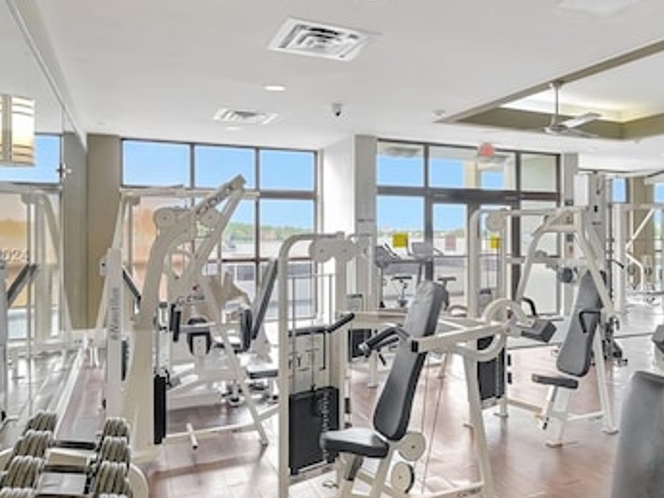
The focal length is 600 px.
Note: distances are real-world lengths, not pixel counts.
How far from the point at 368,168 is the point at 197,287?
358 centimetres

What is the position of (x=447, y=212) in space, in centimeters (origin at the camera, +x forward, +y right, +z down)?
(890, 176, -55)

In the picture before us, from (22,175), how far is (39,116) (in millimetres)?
555

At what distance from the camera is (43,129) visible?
4489 mm

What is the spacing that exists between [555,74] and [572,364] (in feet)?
7.72

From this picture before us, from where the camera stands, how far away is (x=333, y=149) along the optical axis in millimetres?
8654

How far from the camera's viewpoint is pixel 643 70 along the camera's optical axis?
521cm

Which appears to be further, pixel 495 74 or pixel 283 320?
pixel 495 74

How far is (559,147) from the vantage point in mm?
8667

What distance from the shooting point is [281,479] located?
3.00m

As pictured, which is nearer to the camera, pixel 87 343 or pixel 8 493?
pixel 8 493

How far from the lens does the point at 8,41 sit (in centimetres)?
333

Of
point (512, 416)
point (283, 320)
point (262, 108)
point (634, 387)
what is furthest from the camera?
point (262, 108)

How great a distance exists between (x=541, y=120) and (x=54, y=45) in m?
5.34

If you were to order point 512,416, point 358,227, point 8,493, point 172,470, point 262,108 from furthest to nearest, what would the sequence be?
point 358,227
point 262,108
point 512,416
point 172,470
point 8,493

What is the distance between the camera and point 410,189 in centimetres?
859

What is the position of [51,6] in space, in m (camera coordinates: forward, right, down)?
(3.71, -1.60, -1.40)

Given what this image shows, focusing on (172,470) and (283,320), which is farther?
(172,470)

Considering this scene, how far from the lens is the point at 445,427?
418 cm

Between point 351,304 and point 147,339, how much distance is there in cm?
237

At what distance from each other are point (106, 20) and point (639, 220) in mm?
10810

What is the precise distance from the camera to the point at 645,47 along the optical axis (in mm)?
4073

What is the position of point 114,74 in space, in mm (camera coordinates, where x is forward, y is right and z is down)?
(5181, -1749, -1431)
